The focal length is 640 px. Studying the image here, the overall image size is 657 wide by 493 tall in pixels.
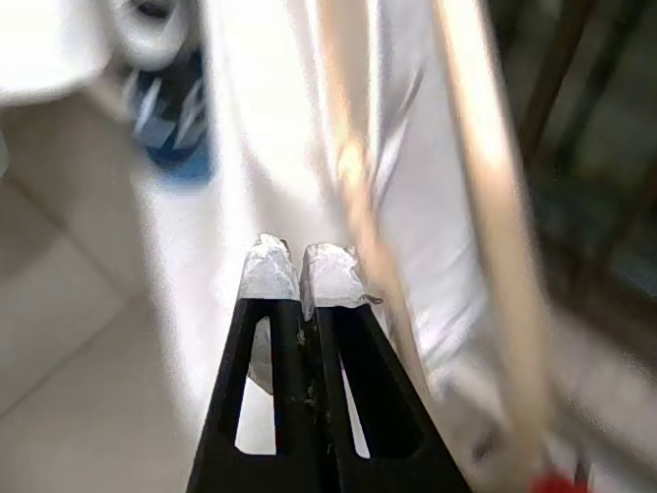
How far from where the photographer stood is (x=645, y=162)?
0.680 m

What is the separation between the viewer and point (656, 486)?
2.546 feet

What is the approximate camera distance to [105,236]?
52.62 inches

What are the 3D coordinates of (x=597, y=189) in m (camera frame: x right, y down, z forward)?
(0.293, -0.062, 0.754)

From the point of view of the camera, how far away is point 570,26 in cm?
62.5

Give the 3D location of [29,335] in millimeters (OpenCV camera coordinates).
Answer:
(-602, 176, 1207)

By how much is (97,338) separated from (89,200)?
1.168 feet

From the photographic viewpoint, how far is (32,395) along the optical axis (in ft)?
3.726

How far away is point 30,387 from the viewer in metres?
1.144

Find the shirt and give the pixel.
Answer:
(260, 76)

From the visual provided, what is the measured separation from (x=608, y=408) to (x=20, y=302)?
3.530 feet

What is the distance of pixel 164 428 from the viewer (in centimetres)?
109.4

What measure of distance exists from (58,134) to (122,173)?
0.227 metres

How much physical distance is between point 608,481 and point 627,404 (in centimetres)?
9.5

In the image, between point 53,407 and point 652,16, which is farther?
point 53,407

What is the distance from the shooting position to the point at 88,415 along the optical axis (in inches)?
43.75

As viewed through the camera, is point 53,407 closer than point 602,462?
No

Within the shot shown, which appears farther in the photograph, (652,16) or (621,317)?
(621,317)
